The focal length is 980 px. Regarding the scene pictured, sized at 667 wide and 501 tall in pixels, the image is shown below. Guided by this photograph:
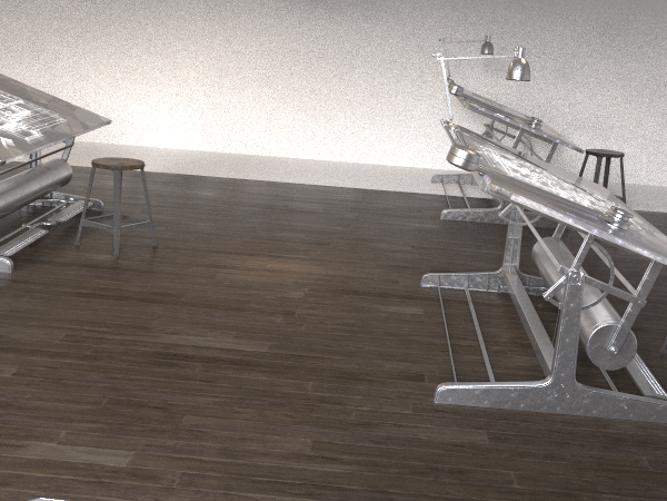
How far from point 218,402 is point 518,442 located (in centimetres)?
113

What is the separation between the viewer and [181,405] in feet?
12.1

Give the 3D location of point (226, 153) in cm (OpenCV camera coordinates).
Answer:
(-111, -100, 1012)

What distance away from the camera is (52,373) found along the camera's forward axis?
3917mm

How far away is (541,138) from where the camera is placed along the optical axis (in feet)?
24.3

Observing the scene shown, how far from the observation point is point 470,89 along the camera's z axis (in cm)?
988

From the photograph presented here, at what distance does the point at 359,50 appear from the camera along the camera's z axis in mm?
9842

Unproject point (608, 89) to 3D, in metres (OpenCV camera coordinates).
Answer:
(2.74, -1.60, 9.80)

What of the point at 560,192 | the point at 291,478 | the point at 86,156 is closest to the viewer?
the point at 291,478

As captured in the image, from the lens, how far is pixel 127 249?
19.4 ft

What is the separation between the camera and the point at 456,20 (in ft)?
31.9

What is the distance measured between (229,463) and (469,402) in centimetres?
109

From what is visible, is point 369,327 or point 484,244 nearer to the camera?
point 369,327

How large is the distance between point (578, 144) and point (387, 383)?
6.48 meters

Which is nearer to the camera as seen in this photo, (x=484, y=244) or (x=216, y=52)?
(x=484, y=244)

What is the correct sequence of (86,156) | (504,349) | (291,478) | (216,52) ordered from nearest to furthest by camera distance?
(291,478)
(504,349)
(86,156)
(216,52)

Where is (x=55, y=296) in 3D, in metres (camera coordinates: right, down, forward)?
(-1.39, 0.23, 4.91)

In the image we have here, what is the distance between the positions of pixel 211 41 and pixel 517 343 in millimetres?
6162

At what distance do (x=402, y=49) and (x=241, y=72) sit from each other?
1644 millimetres

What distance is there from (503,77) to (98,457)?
7.44 meters

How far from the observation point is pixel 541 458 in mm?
3481

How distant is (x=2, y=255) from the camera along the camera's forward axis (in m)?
5.33

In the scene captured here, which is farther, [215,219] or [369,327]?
[215,219]
